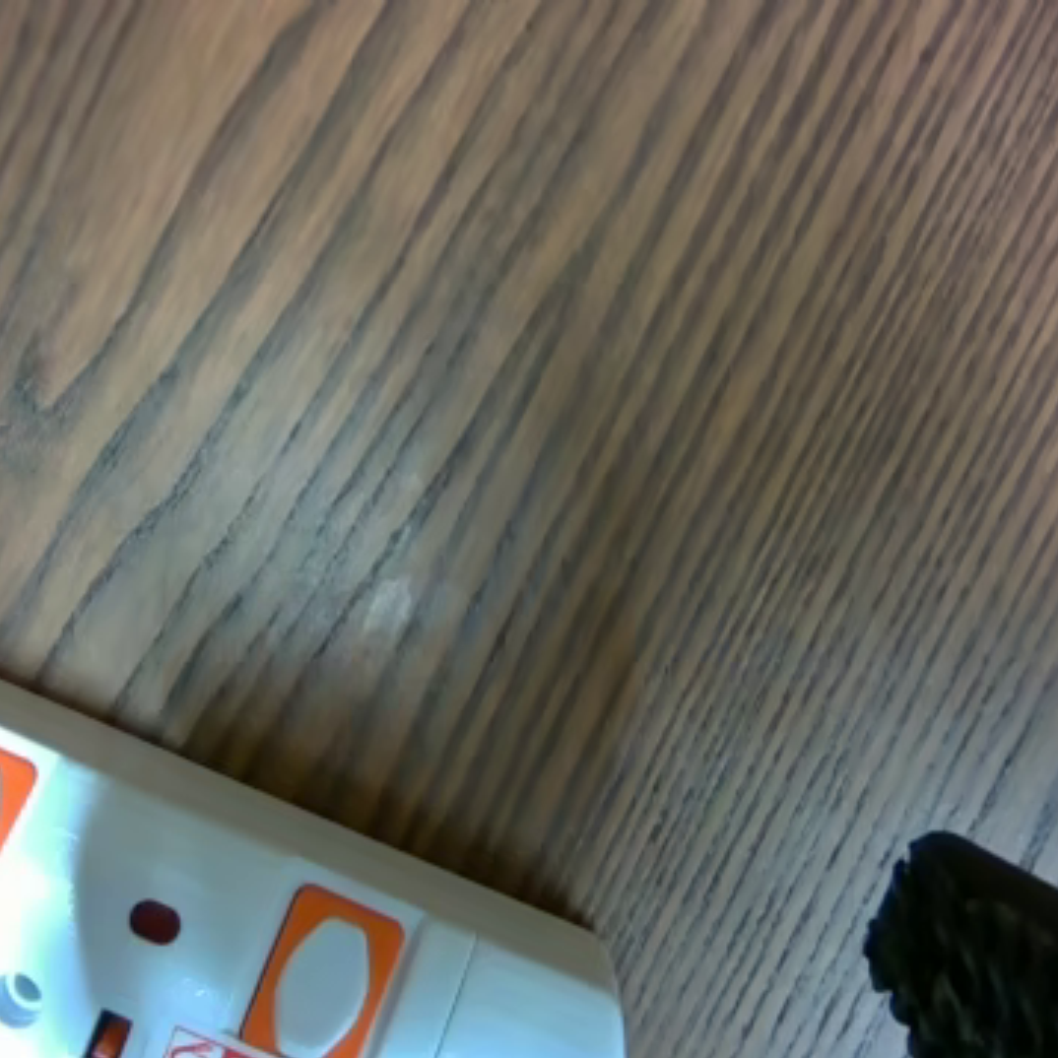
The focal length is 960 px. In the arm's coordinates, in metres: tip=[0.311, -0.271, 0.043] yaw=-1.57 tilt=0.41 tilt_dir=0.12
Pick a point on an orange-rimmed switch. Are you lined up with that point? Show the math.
Orange-rimmed switch: at (338, 944)
Spot straight below the gripper: (455, 748)
Error right in the picture ≈ -0.014 m
Error up in the picture ≈ -0.020 m
Picture right, in the arm's axes = (cos(yaw), sin(yaw)) = (cos(-1.57), sin(-1.57)) = (0.001, -1.000)
Picture up, in the arm's axes = (-sin(yaw), cos(yaw)) = (1.000, 0.001)
Move = error right × picture right + error up × picture up = -0.014 × (0.001, -1.000) + (-0.020) × (1.000, 0.001) = (-0.020, 0.014) m
New position = tip + move = (0.311, -0.271) + (-0.020, 0.014) = (0.291, -0.257) m
Distance to move = √((-0.020)² + 0.014²) = 0.024 m
Lined up (within 0.02 m)? 0.024 ≥ 0.02, so no
